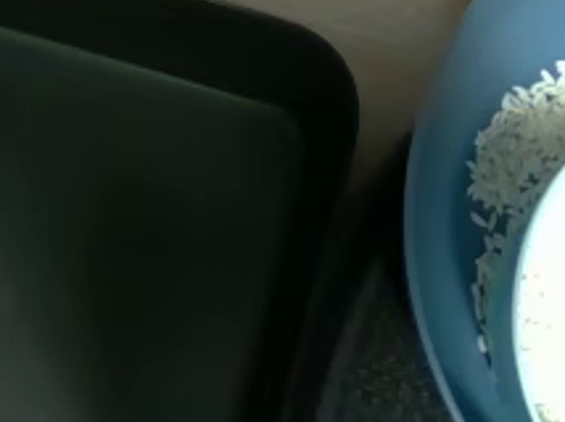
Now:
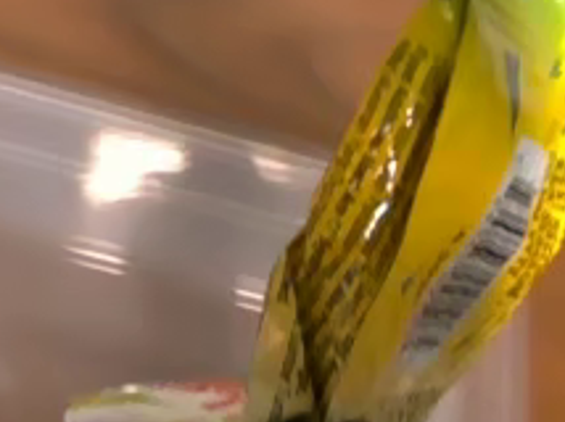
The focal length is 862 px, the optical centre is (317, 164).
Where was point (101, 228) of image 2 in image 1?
out of view
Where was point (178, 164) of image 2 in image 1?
out of view
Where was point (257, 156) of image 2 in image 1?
out of view
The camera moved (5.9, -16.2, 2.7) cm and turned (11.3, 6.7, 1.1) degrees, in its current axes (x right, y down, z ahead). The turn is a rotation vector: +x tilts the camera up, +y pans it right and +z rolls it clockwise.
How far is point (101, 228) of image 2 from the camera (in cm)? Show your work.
Same point in image 1: out of view, so can't triangulate
Depth by eye ≈ 35.5 cm
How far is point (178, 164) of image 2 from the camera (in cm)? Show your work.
Same point in image 1: out of view, so can't triangulate
Depth by eye ≈ 37.8 cm
